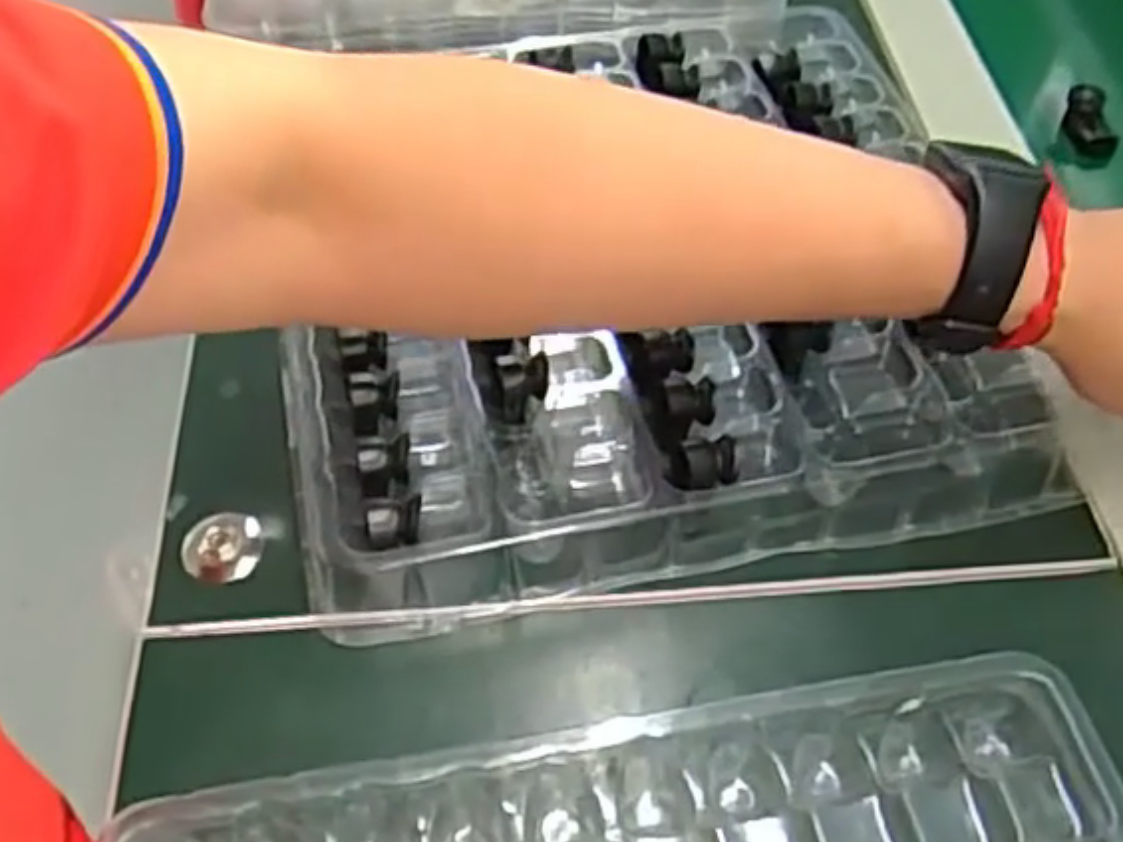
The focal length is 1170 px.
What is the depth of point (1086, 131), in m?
0.503
